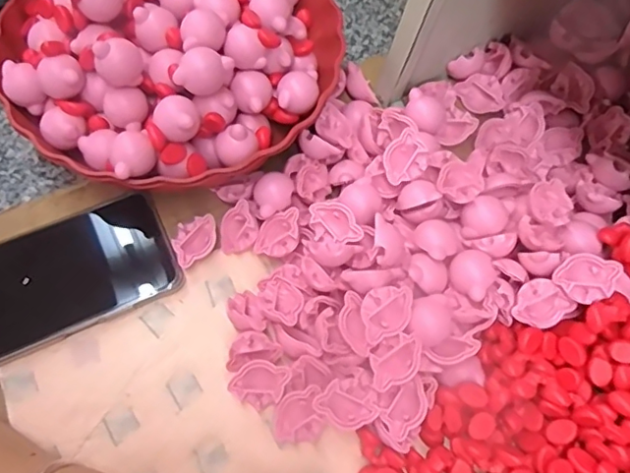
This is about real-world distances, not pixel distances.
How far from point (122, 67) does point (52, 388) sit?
20.2cm

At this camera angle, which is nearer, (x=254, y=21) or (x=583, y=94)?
(x=254, y=21)

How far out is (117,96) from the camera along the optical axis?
13.76 inches

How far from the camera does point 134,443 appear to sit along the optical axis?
0.332 metres

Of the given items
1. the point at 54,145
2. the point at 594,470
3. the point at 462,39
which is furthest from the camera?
the point at 462,39

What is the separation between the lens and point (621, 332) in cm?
33.4

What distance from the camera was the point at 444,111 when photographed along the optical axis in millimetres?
405

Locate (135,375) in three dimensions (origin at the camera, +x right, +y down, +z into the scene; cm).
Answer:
(-11.2, 8.5, 34.5)

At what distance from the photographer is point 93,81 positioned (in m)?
0.361

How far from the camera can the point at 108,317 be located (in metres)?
0.352

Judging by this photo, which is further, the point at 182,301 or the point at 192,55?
the point at 182,301

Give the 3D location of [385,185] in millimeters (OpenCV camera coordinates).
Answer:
(47, -35, 381)

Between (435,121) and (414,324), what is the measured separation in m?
0.151

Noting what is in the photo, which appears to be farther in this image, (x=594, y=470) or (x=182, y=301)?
(x=182, y=301)

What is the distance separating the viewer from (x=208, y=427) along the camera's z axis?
0.340m

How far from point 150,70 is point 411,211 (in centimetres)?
19.5

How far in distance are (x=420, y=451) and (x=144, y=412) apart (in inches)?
6.59

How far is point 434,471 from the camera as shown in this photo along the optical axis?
329 millimetres

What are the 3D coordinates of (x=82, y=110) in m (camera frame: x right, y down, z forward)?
(-0.152, -0.082, 0.352)

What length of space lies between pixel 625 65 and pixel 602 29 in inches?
1.27

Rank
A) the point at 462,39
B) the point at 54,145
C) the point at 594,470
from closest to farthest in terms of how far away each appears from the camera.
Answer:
the point at 594,470 < the point at 54,145 < the point at 462,39

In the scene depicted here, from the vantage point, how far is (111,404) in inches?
13.35

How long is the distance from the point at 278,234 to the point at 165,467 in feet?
0.509
